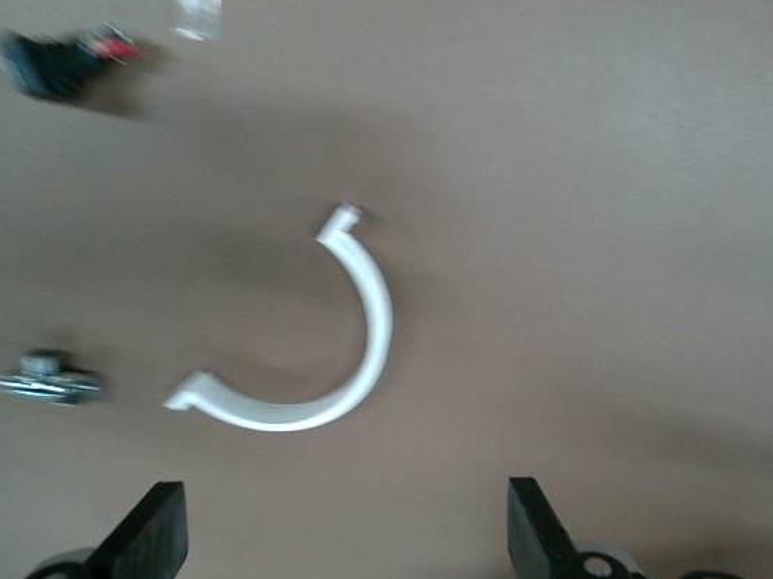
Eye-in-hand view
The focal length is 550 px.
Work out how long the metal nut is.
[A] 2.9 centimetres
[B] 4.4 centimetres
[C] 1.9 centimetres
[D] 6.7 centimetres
[D]
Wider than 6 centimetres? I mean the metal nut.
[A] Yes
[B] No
[B]
